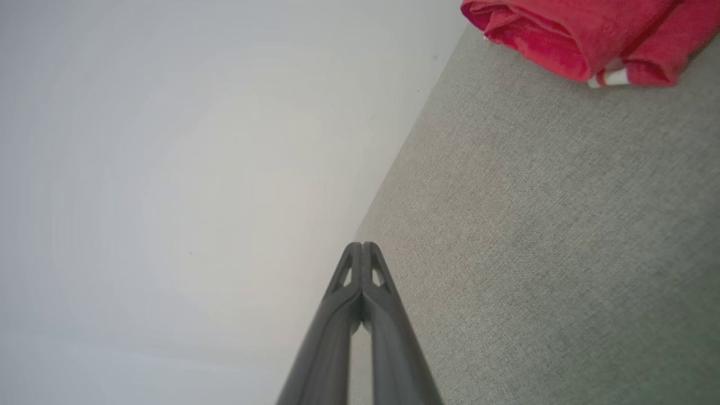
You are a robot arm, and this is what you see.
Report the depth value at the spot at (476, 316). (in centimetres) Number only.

18.5

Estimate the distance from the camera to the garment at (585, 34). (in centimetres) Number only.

12.8

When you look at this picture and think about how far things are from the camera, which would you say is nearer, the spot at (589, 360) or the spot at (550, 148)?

spot at (589, 360)

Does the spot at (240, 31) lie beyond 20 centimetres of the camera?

yes

